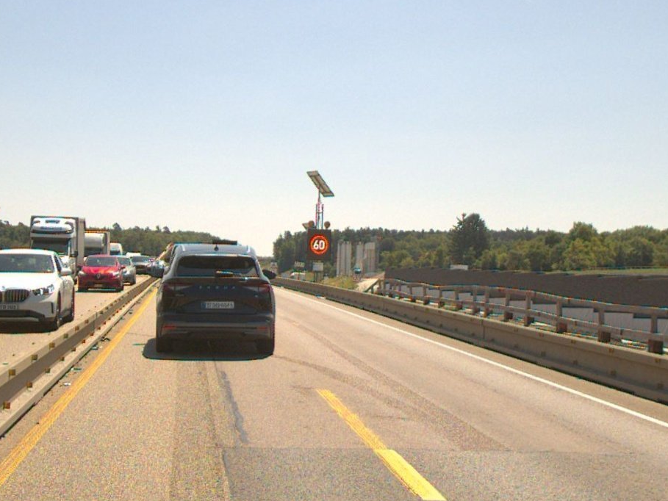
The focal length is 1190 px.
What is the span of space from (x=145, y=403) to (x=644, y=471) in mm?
5169

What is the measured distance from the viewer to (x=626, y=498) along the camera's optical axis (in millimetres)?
7821

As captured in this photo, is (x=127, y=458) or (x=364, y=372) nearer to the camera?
(x=127, y=458)

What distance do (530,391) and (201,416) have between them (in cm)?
477

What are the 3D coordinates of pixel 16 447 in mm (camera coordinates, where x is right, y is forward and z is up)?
(-2471, 9091, -1468)

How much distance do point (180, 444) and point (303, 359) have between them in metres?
7.94

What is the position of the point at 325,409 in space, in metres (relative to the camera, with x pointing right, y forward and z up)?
(-0.08, 11.78, -1.50)

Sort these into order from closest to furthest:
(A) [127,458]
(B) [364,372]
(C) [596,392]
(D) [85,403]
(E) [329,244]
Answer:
1. (A) [127,458]
2. (D) [85,403]
3. (C) [596,392]
4. (B) [364,372]
5. (E) [329,244]

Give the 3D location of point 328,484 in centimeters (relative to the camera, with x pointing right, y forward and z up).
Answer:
(-4, 785, -147)

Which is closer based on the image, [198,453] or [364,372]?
[198,453]

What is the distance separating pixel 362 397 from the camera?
12883 millimetres

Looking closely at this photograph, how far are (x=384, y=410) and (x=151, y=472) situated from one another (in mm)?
4052

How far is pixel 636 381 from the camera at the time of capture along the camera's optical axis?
15.2 metres

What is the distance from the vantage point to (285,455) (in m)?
8.97

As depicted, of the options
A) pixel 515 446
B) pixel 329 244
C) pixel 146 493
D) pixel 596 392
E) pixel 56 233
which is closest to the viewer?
pixel 146 493

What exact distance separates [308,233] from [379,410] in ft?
178

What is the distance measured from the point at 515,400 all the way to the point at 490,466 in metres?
4.33

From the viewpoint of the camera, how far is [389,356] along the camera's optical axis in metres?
18.3

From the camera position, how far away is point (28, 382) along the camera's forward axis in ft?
37.2

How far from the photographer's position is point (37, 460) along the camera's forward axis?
8556 mm

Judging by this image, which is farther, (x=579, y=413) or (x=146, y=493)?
(x=579, y=413)

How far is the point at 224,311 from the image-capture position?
1680 centimetres

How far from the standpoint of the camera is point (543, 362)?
1882 cm
